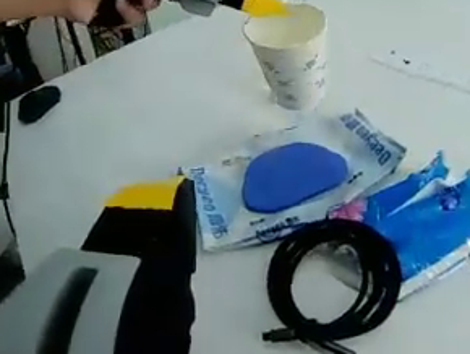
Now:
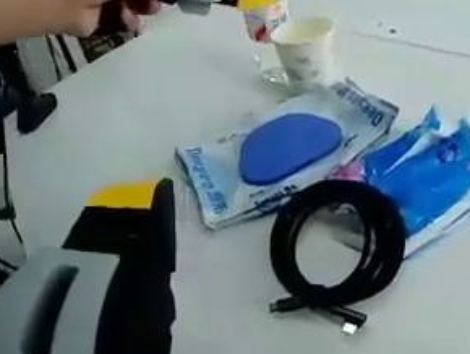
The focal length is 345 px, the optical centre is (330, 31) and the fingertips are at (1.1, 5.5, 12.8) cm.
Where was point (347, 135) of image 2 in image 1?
[353, 171]
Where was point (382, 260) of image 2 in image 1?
[377, 302]
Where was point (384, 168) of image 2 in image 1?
[387, 210]
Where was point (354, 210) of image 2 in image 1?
[353, 251]
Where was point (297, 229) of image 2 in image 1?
[295, 263]
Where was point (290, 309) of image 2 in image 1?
[283, 339]
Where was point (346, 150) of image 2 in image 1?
[350, 186]
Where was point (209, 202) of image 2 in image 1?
[210, 225]
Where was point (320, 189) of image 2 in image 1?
[321, 225]
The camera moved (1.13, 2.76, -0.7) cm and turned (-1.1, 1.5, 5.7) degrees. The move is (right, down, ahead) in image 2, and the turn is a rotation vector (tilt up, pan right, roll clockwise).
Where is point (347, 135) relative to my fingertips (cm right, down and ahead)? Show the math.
Same point in image 1: (353, 171)
Lens distortion: too large to triangulate
Estimated depth ≈ 34.8 cm
Right of the camera ≈ 1.8 cm
Down from the camera ≈ 10.8 cm
Offset = (right, down, depth) − fingertips = (1.8, 10.8, 34.8) − (1.1, 5.5, 12.8) = (0.7, 5.3, 22.0) cm
Would closing now pinch that exact spot? no
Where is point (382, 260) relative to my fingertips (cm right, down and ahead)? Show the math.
Same point in image 1: (377, 302)
Lens distortion: too large to triangulate
Estimated depth ≈ 20.9 cm
Right of the camera ≈ 3.8 cm
Down from the camera ≈ 16.7 cm
Offset = (right, down, depth) − fingertips = (3.8, 16.7, 20.9) − (1.1, 5.5, 12.8) = (2.7, 11.2, 8.1) cm
Would closing now pinch that exact spot? no
